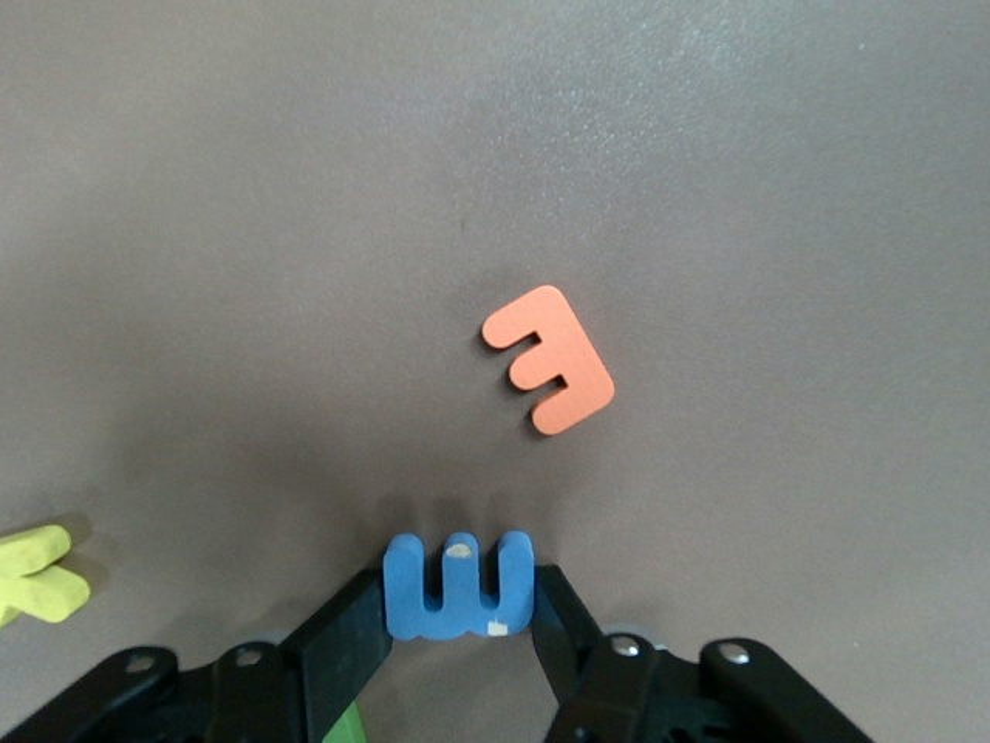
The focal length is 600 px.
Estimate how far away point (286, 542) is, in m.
0.150
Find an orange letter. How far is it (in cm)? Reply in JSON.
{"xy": [549, 361], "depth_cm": 13.7}
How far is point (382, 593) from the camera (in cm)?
14.9
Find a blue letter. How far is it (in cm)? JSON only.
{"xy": [460, 585], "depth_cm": 13.9}
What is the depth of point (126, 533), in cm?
14.8
